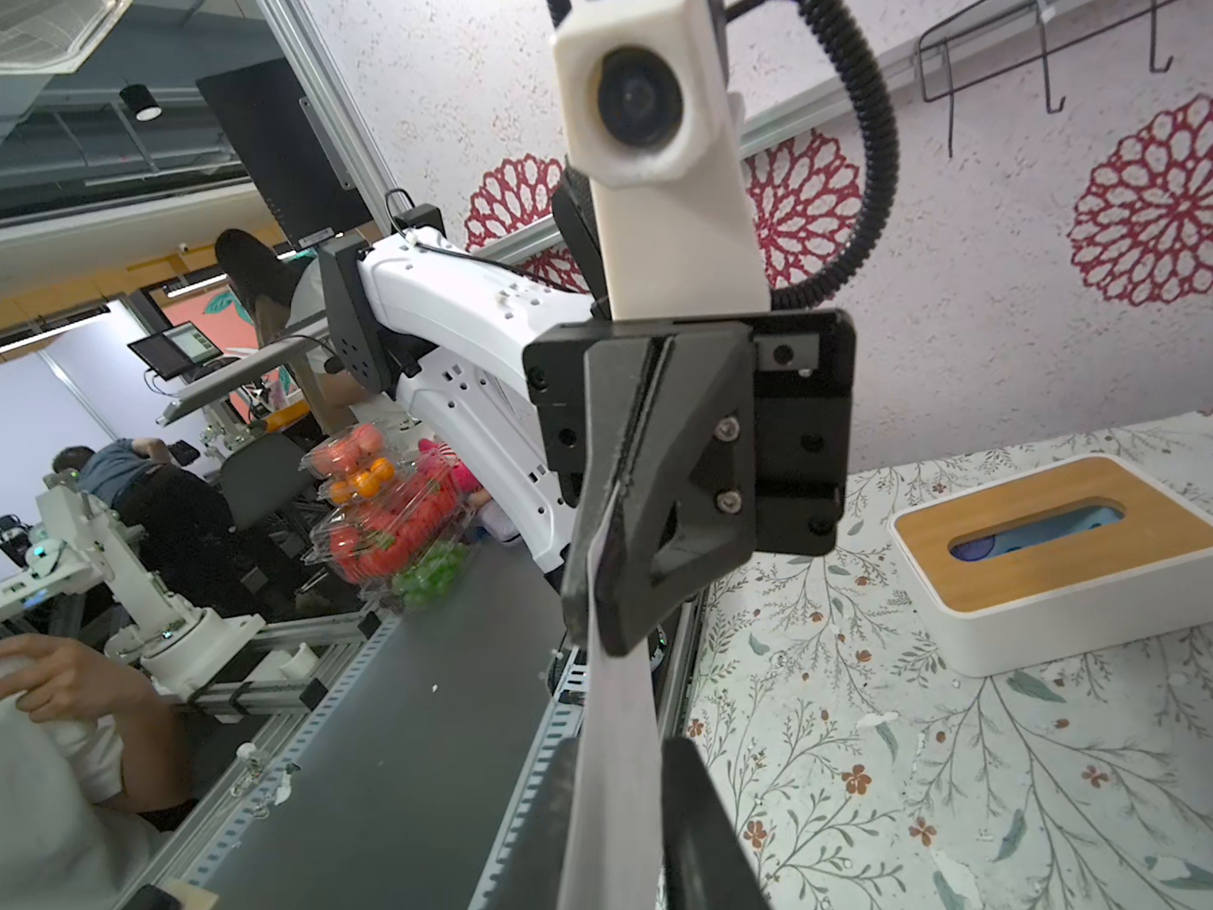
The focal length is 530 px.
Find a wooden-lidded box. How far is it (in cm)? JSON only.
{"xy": [1063, 561], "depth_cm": 37.3}
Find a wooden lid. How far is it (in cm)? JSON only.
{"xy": [1158, 530], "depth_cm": 36.1}
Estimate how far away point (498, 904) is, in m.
0.06
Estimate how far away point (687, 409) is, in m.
0.12
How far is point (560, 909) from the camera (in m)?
0.06
